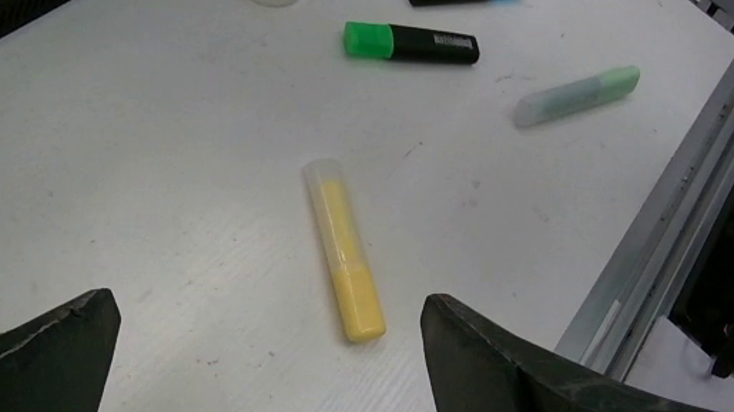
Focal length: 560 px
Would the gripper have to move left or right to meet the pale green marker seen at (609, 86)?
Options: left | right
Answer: right
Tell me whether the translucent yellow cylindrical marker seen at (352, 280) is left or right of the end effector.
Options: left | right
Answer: right
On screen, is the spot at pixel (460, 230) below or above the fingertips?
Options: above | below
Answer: above
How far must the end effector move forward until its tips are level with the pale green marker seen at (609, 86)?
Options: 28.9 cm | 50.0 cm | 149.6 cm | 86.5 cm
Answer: 28.9 cm
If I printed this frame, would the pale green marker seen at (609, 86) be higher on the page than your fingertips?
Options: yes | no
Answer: yes
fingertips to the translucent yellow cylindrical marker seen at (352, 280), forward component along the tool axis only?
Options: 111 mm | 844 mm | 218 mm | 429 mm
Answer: 111 mm
